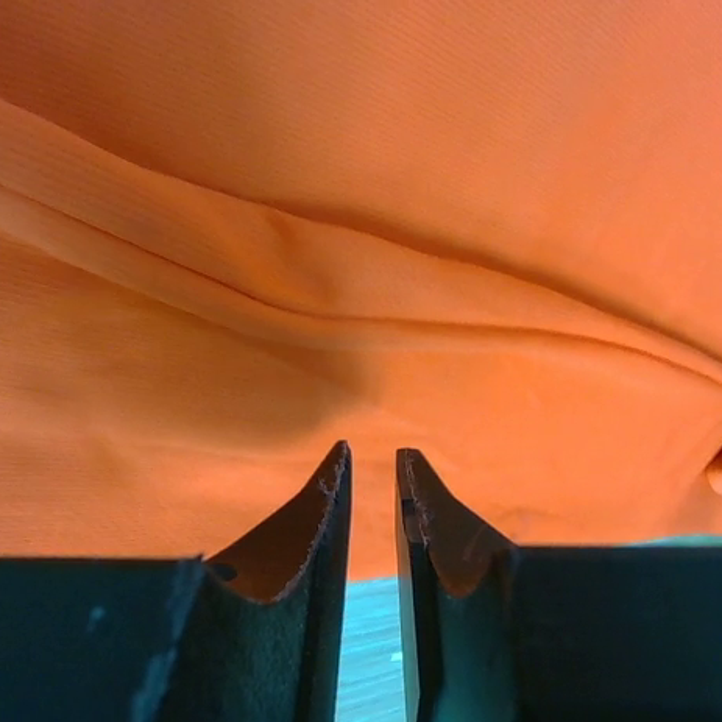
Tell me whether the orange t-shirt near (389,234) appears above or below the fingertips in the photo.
above
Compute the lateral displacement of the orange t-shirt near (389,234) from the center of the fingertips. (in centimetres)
0.3 centimeters right
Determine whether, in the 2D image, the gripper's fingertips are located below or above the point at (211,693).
above
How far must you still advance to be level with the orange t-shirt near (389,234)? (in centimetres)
2.8 centimeters
